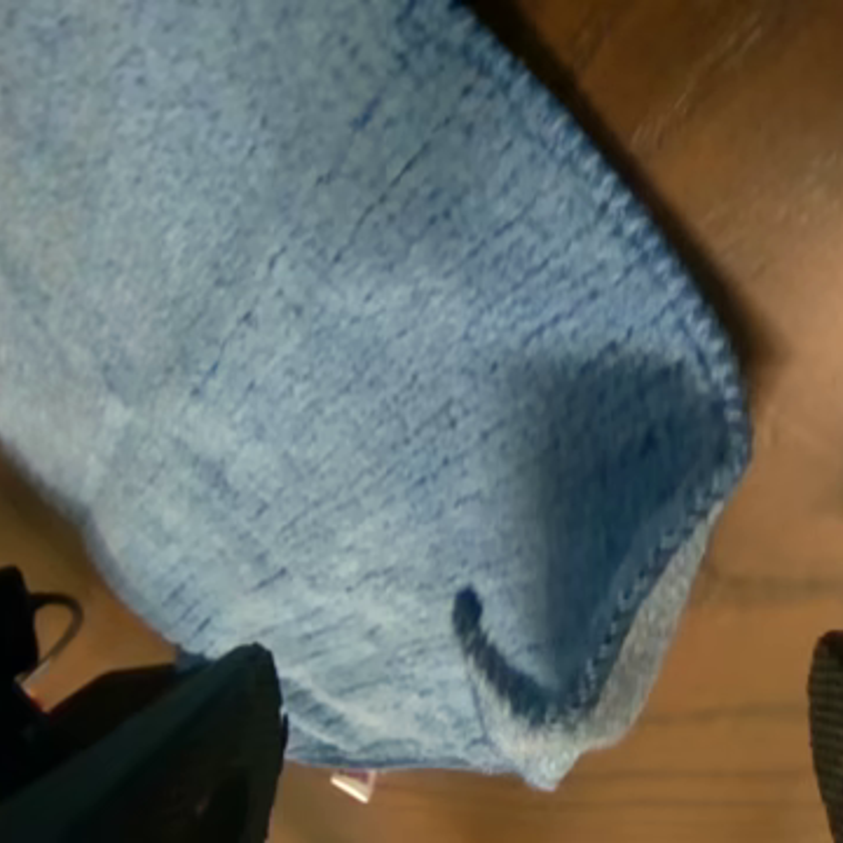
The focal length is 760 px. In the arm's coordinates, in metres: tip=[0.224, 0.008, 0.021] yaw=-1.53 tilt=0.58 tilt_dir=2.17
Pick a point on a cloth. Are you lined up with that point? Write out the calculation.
Cloth: at (232, 232)
Where the gripper would land: (614, 555)
Error right in the image ~ -0.076 m
Error up in the image ~ 0.027 m
Image right, in the arm's axes = (cos(yaw), sin(yaw)) = (cos(-1.53), sin(-1.53)) = (0.041, -0.999)
Image up, in the arm's axes = (-sin(yaw), cos(yaw)) = (0.999, 0.041)
Move = error right * image right + error up * image up = -0.076 * (0.041, -0.999) + 0.027 * (0.999, 0.041) = (0.024, 0.077) m
New position = tip + move = (0.224, 0.008) + (0.024, 0.077) = (0.248, 0.085) m
Distance to move = sqrt(0.024**2 + 0.077**2) = 0.081 m
Lined up (within 0.02 m)? 0.081 >= 0.02, so no
